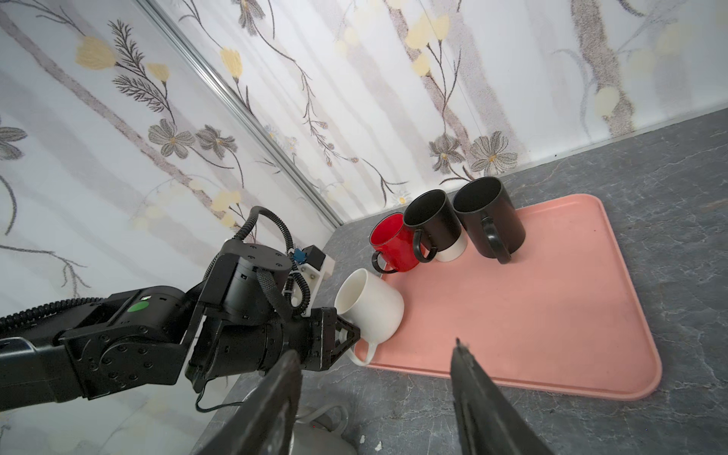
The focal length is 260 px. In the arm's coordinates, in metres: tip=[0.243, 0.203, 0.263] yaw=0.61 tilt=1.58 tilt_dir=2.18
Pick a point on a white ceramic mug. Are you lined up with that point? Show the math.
White ceramic mug: pixel (370, 311)
Where the gripper would land if lowered straight down: below the image
Offset right in the image ≈ -0.124 m
Offset up in the image ≈ 0.229 m
Image right, in the arm's axes = (cos(yaw), sin(yaw)) = (cos(0.61), sin(0.61)) = (0.820, 0.573)
Image up, in the arm's axes = (-sin(yaw), cos(yaw)) = (-0.573, 0.820)
Move = offset right × image right + offset up × image up = -0.124 × (0.820, 0.573) + 0.229 × (-0.573, 0.820) = (-0.233, 0.117) m
Goal = tip + move = (0.243, 0.203) + (-0.233, 0.117) = (0.010, 0.320) m
Length of the move = √((-0.233)² + 0.117²) = 0.261 m
Lined up (within 0.02 m)? 0.261 ≥ 0.02, so no
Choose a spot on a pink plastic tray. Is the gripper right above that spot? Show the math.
Pink plastic tray: pixel (552, 315)
Where the gripper would land if lowered straight down: below the image
Offset right in the image ≈ 0.085 m
Offset up in the image ≈ 0.163 m
Image right, in the arm's axes = (cos(yaw), sin(yaw)) = (cos(0.61), sin(0.61)) = (0.820, 0.573)
Image up, in the arm's axes = (-sin(yaw), cos(yaw)) = (-0.573, 0.820)
Move = offset right × image right + offset up × image up = 0.085 × (0.820, 0.573) + 0.163 × (-0.573, 0.820) = (-0.024, 0.182) m
Goal = tip + move = (0.243, 0.203) + (-0.024, 0.182) = (0.219, 0.385) m
Length of the move = √((-0.024)² + 0.182²) = 0.184 m
Lined up (within 0.02 m)? 0.184 ≥ 0.02, so no
